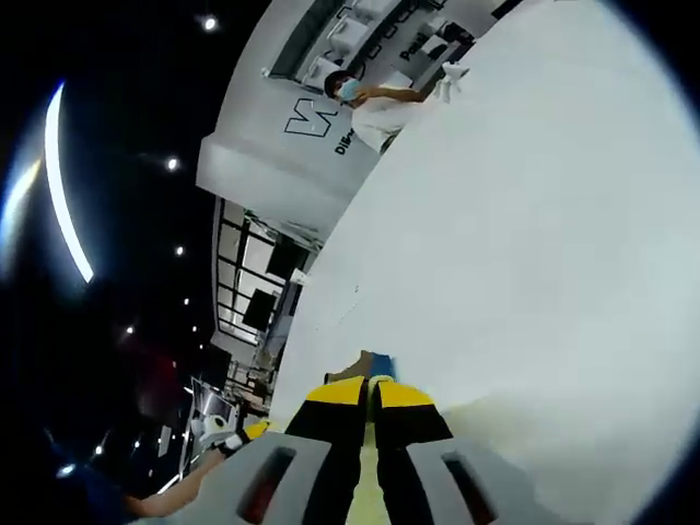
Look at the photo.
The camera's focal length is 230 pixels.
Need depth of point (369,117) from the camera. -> Close to 114.2 centimeters.
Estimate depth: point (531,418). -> 8.3 centimeters, roughly.
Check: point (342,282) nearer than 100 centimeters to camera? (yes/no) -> Yes
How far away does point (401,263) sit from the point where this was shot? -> About 31.2 centimeters.
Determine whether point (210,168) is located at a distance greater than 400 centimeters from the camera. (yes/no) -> No
